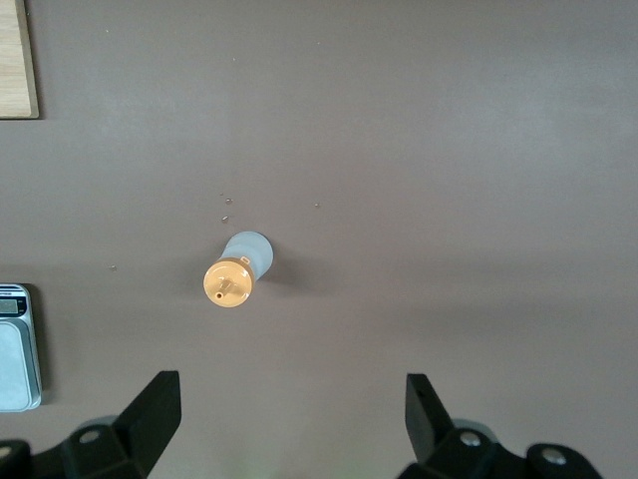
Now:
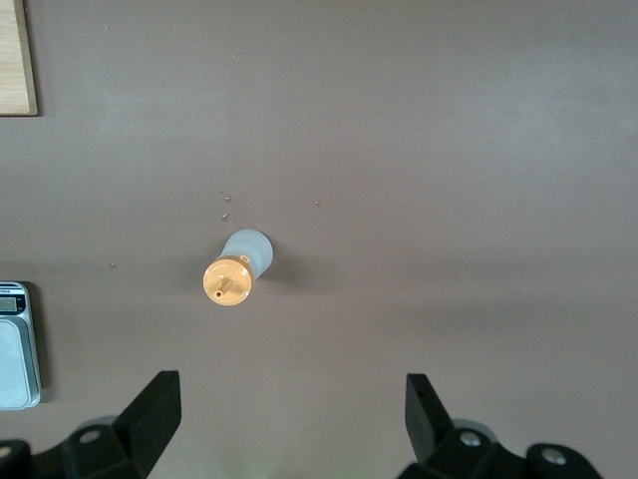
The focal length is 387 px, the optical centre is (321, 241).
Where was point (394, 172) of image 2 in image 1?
[393, 174]
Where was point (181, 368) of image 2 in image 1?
[182, 369]
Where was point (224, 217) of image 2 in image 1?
[225, 219]
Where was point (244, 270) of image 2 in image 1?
[245, 272]
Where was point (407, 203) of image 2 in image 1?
[406, 204]
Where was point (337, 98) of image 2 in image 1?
[336, 100]
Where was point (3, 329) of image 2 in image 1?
[4, 331]
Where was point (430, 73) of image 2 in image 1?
[428, 75]
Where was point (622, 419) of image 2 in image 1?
[622, 420]
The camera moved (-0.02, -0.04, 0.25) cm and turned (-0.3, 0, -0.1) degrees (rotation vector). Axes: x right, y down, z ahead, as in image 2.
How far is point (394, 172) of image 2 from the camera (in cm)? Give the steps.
In image 1: (393, 174)
Lens distortion: small
Without the rotation = (393, 174) rotated by (0.3, 0, 0.1) degrees = (393, 172)
Shift in x = 393 - 394 = -1 px, too small to triangulate
Depth by eye ≈ 55.4 cm
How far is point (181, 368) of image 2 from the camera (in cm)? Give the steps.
In image 1: (182, 369)
Lens distortion: small
Without the rotation = (182, 369) rotated by (0.3, 0, 0.1) degrees = (182, 367)
Shift in x = 182 - 181 = 1 px, too small to triangulate
Depth by eye ≈ 61.4 cm
